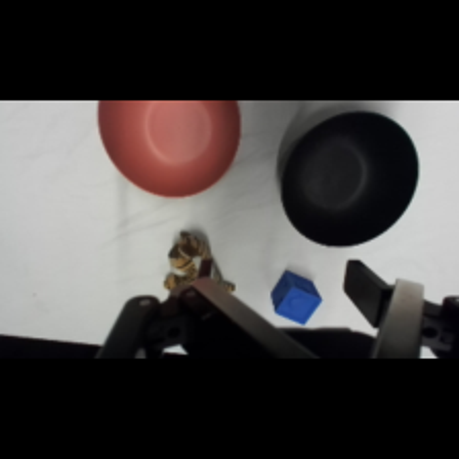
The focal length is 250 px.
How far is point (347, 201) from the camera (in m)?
0.385
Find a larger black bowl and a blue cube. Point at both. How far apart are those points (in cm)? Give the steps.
Larger black bowl: at (349, 177), depth ≈ 37.5 cm
Blue cube: at (296, 298), depth ≈ 38.8 cm
Difference across the image ≈ 20.2 cm
Depth difference = 38.8 - 37.5 = 1.3 cm
Straight-line distance = √(difference across the image² + depth difference²) = √(20.2² + 1.3²) = 20.2 cm
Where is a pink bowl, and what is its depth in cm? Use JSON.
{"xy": [169, 144], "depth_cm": 36.0}
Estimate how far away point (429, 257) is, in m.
0.424
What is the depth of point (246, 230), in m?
0.408
